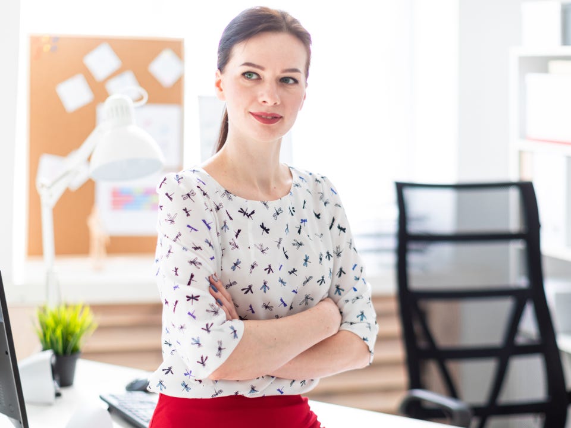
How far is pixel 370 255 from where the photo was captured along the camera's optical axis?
11.2 feet

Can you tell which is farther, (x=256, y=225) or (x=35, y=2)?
(x=35, y=2)

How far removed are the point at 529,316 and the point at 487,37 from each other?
119 centimetres

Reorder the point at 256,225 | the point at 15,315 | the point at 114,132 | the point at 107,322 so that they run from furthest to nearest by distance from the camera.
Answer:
the point at 107,322 → the point at 15,315 → the point at 114,132 → the point at 256,225

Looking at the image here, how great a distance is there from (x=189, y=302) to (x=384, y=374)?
216cm

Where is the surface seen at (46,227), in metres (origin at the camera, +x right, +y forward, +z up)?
(-0.64, 2.11, -0.04)

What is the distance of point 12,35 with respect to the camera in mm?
2896

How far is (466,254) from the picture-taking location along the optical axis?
11.1 ft

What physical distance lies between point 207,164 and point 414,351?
1066 millimetres

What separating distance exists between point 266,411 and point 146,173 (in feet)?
2.77

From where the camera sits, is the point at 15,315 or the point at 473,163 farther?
the point at 473,163

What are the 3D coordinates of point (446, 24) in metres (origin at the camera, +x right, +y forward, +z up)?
(0.69, 3.31, 0.81)

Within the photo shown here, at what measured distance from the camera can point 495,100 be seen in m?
3.32

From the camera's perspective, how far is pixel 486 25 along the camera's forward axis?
3.26m

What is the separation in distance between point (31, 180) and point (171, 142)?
0.60 m

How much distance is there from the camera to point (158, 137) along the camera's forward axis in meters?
3.26

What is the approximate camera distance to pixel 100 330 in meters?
3.10

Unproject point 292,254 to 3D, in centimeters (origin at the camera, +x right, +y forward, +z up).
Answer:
(1, 138, -7)

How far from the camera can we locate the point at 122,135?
1.92 m

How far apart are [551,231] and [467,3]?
1037 millimetres

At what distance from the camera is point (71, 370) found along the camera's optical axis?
1.98 metres

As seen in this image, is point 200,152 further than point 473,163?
No

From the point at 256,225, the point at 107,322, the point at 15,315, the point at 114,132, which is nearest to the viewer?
the point at 256,225
